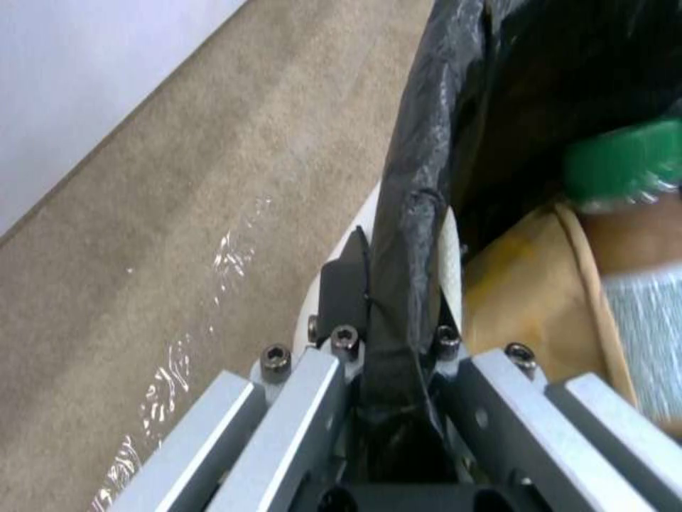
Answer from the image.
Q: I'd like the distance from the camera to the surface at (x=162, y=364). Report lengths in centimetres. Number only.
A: 42.7
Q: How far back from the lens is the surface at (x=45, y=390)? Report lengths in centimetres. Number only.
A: 38.0
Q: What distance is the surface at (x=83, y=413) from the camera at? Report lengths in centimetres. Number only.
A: 38.4
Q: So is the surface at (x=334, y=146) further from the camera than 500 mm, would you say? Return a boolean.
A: true
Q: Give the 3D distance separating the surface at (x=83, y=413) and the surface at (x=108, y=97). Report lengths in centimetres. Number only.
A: 29.5
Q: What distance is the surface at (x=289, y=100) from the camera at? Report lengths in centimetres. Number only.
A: 65.7
